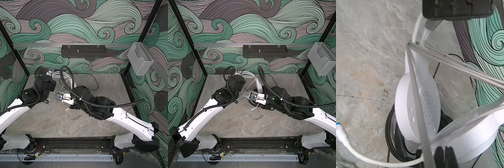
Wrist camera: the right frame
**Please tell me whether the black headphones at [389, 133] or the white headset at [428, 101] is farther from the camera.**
the black headphones

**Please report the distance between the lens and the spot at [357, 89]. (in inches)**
18.0 inches

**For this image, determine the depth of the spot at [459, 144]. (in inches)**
7.5 inches

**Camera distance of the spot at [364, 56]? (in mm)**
486 millimetres

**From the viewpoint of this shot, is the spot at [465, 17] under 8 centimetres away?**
no

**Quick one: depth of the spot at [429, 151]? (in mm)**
125 millimetres

